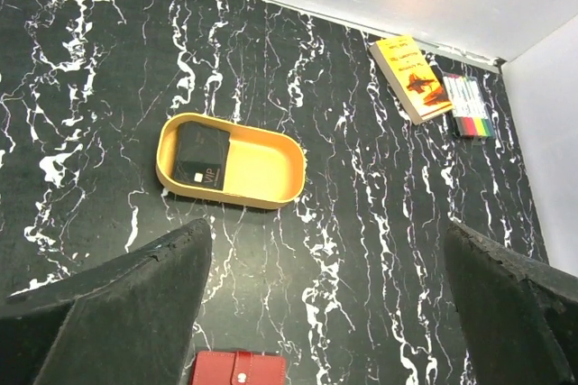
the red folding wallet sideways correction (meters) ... left: 0.100
